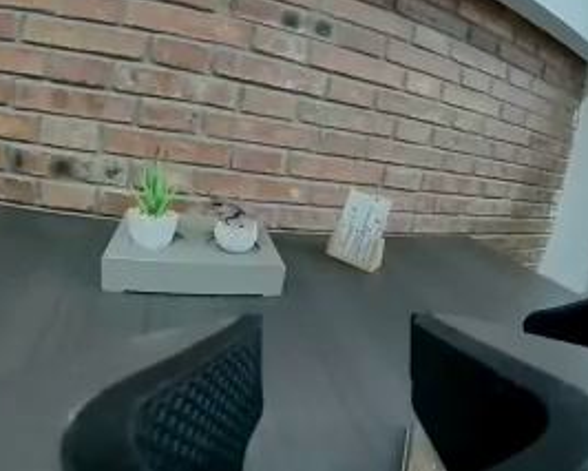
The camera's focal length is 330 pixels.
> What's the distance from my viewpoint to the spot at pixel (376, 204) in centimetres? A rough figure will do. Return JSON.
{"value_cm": 61}
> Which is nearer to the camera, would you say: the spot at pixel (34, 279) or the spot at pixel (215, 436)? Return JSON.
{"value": "spot at pixel (215, 436)"}
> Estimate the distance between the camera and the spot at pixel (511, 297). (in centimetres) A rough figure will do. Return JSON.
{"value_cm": 57}
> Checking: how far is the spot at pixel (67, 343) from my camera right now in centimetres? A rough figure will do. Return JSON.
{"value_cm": 32}
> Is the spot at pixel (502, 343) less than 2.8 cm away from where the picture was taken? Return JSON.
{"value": false}
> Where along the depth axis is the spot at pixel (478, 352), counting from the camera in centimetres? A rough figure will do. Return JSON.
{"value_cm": 6}
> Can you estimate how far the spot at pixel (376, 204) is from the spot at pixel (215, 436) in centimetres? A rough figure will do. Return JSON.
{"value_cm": 57}
